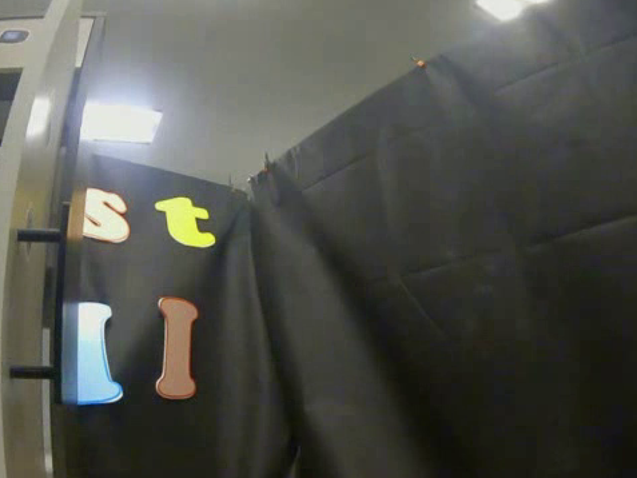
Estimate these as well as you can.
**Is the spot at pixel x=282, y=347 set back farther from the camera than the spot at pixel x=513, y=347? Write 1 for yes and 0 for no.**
1

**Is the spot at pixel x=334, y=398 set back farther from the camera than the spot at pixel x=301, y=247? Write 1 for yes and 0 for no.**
0

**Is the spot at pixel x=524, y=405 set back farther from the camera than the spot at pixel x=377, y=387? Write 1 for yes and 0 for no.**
0

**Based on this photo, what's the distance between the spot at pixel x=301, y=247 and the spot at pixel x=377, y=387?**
526 mm

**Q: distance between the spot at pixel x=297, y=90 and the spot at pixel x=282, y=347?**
1338 mm

